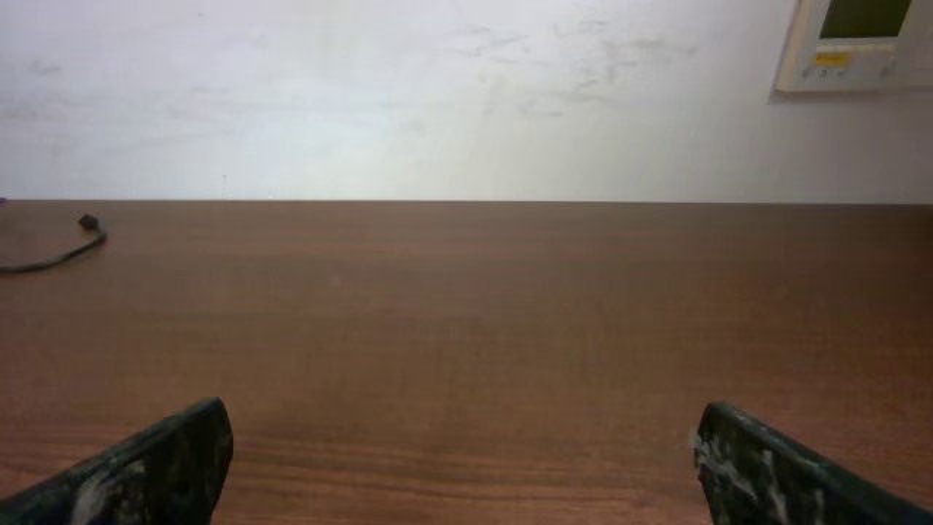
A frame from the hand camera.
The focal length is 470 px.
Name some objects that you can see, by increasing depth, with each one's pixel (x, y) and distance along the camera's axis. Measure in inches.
white wall thermostat: [831, 45]; 20.4 in
black cable: [88, 222]; 23.1 in

